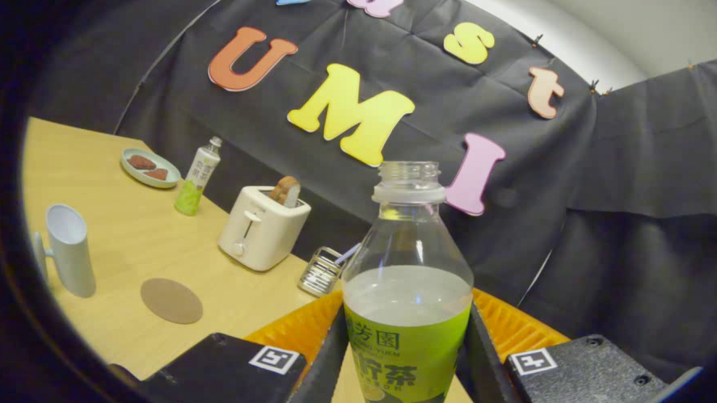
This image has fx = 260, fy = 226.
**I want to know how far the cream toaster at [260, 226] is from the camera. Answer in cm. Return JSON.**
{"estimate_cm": 51.4}

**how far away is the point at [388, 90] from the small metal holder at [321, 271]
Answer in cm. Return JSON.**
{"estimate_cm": 66.4}

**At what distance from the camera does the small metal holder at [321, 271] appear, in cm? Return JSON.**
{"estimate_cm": 57.5}

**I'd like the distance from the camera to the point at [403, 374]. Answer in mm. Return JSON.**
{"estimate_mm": 98}

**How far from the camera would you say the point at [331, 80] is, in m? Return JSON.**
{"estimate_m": 0.781}

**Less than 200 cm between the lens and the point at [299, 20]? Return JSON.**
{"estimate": true}

